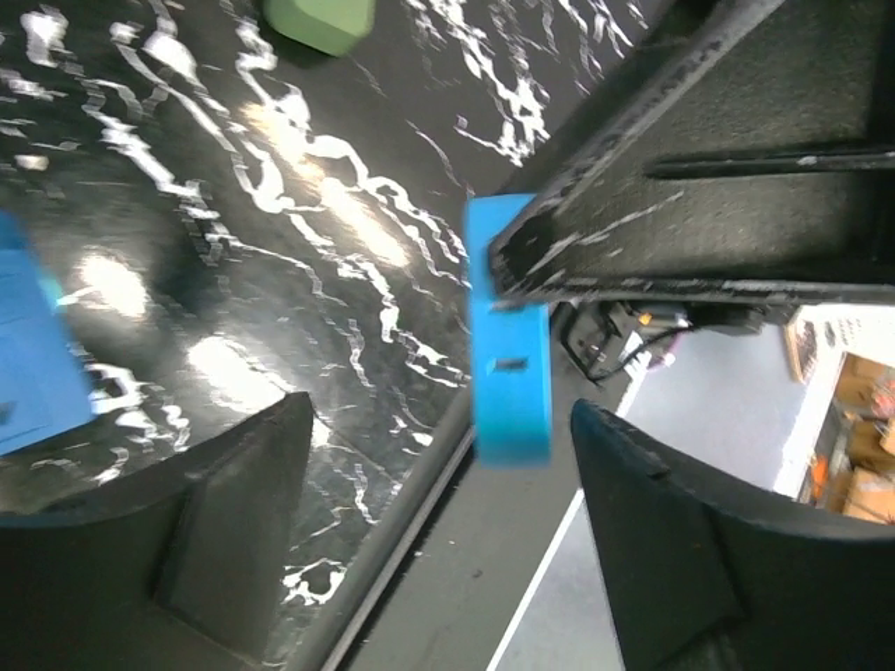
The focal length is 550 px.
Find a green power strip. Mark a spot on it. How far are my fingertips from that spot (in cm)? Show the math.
Where the fingertips would meet: pixel (442, 411), depth ~ 14.9 cm
Green power strip: pixel (330, 27), depth ~ 27.6 cm
Ahead = object depth - fingertip depth = 27.6 - 14.9 = 12.7 cm
Right of the fingertips ~ -5.9 cm
Down from the fingertips ~ -18.0 cm
Distance = sqrt(ahead**2 + right**2 + down**2) = sqrt(12.7**2 + (-5.9)**2 + (-18.0)**2) = 22.8 cm
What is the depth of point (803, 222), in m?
0.099
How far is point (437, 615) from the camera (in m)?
0.379
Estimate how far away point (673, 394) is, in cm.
55.5
